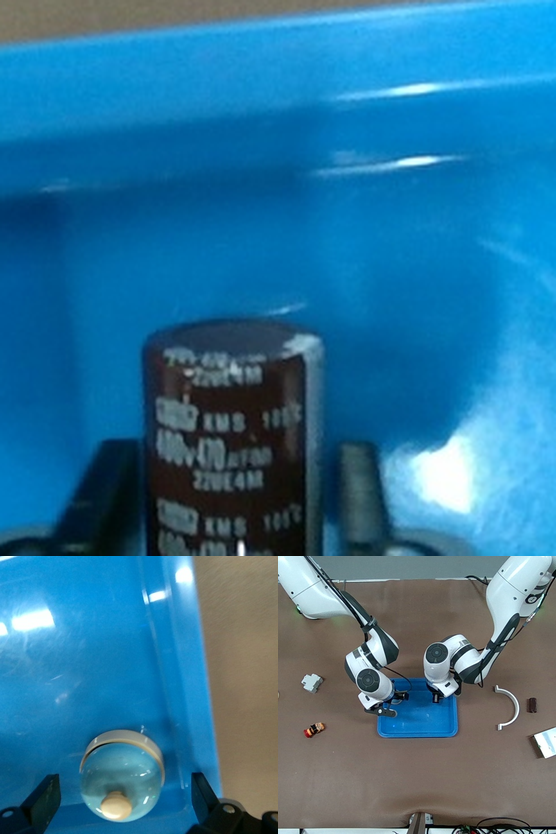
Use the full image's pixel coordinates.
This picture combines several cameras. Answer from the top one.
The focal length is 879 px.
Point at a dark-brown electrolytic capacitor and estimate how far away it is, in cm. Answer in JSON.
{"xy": [231, 471], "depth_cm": 12.7}
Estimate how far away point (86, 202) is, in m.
0.154
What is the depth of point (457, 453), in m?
0.161
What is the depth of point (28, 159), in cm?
13.5
